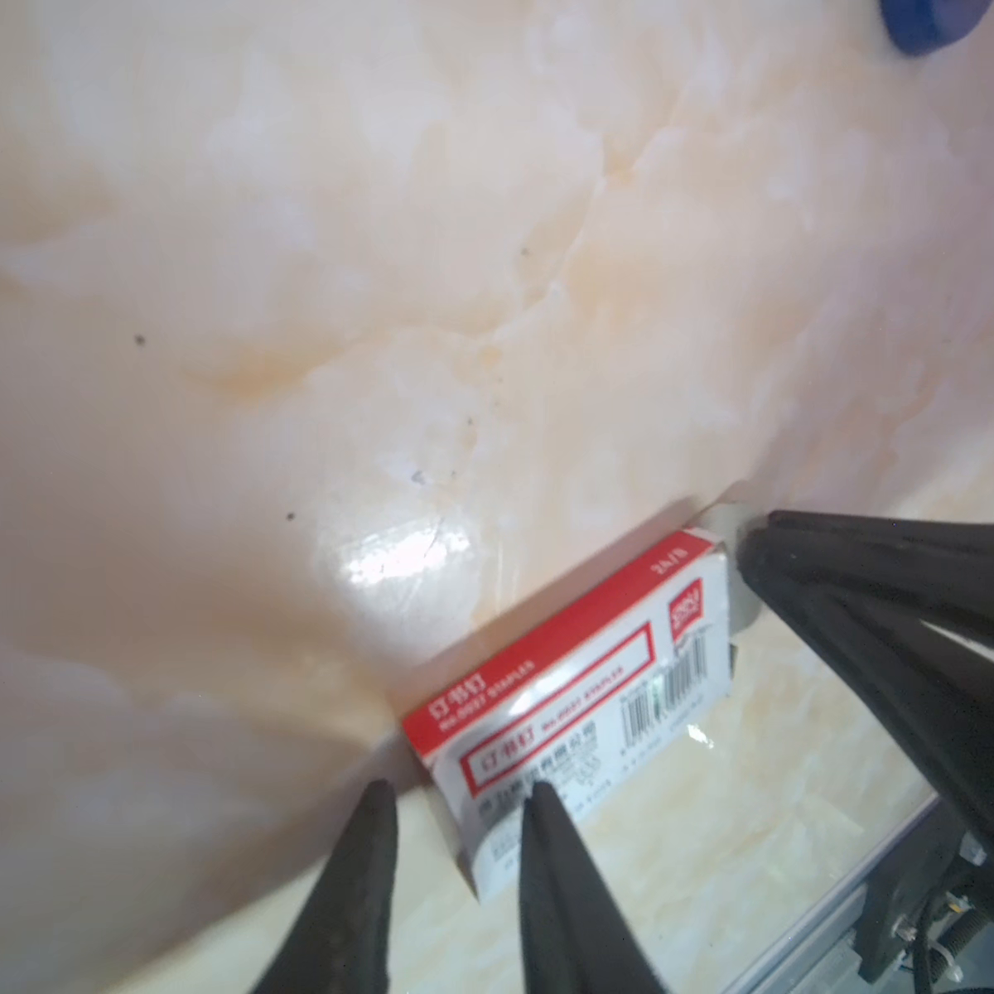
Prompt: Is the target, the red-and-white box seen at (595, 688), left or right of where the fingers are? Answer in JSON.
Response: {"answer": "right"}

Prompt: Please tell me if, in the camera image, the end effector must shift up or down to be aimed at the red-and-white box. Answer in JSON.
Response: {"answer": "up"}

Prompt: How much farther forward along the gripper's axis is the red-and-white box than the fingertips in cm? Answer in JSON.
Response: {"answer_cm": 1.5}

